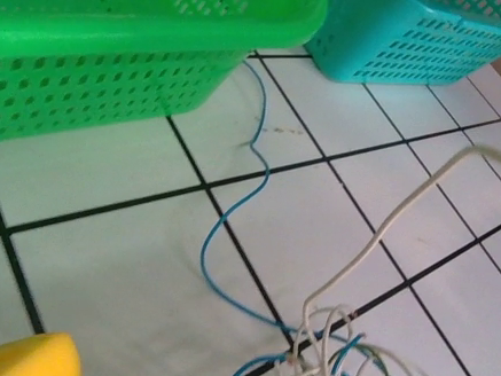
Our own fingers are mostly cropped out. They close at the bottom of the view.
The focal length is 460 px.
the green basket at [72, 21] up/down offset (gripper frame) = up: 5.8 cm
left/right shift for the green basket at [72, 21] = left: 6.9 cm
tip-to-teal basket at [427, 9] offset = right: 8.1 cm, up: 4.9 cm and forward: 23.7 cm
the green basket at [72, 21] camera distance = 13.6 cm
